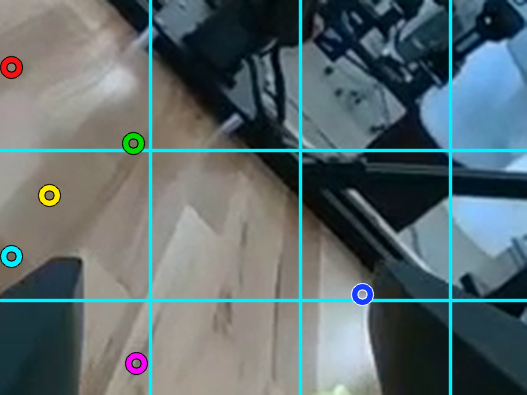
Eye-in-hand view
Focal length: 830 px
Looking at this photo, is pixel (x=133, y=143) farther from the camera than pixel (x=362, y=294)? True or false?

False

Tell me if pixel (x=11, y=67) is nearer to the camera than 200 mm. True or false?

False

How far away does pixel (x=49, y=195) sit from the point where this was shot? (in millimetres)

Looks like 426 mm.

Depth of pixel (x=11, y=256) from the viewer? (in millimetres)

That's 364 mm.

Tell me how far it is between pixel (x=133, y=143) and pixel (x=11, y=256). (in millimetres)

Looks like 204 mm.

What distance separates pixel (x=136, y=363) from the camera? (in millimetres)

Roughly 388 mm.

